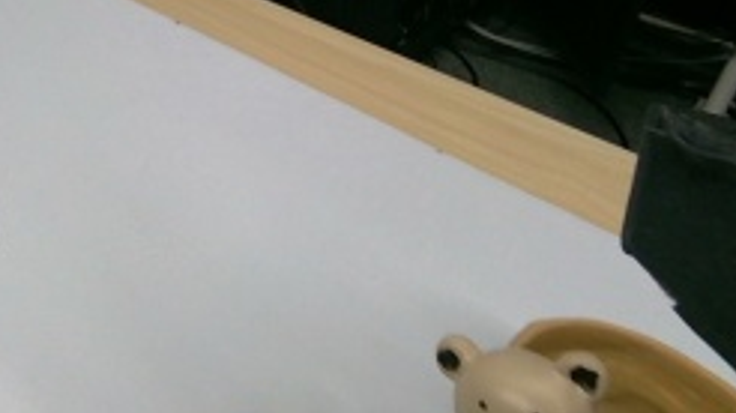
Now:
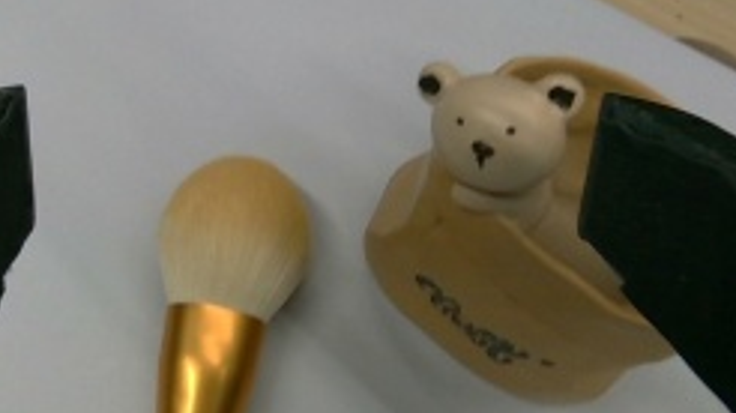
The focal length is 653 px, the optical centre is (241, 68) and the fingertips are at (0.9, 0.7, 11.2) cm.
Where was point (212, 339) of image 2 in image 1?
out of view
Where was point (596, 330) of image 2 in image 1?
out of view
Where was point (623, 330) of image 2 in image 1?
out of view
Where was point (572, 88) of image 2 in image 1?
[595, 369]
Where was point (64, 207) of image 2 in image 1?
out of view
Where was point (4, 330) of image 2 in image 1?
out of view
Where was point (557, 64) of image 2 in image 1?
[577, 334]
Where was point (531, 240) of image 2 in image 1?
out of view
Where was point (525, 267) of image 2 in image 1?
out of view
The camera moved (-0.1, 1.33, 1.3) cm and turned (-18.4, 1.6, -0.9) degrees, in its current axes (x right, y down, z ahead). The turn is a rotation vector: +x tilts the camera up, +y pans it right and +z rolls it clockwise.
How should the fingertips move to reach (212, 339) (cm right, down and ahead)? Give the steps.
In image 1: out of view, so can't triangulate
Depth ≈ 18.1 cm
Right of the camera = (x − centre x) × depth / focal length = (212 − 241) × 18.1 / 653 = -0.8 cm
Down from the camera = (y − centre y) × depth / focal length = (339 − 68) × 18.1 / 653 = 7.5 cm
From the fingertips = (right, down, depth) − fingertips = (-0.8, 7.5, 18.1) − (0.9, 0.7, 11.2) = (-1.7, 6.8, 6.9) cm
Between the fingers? no
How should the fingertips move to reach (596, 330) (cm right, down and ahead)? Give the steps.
In image 1: out of view, so can't triangulate
Depth ≈ 14.5 cm
Right of the camera = (x − centre x) × depth / focal length = (596 − 241) × 14.5 / 653 = 7.9 cm
Down from the camera = (y − centre y) × depth / focal length = (330 − 68) × 14.5 / 653 = 5.8 cm
From the fingertips = (right, down, depth) − fingertips = (7.9, 5.8, 14.5) − (0.9, 0.7, 11.2) = (7.0, 5.1, 3.3) cm
Between the fingers? no
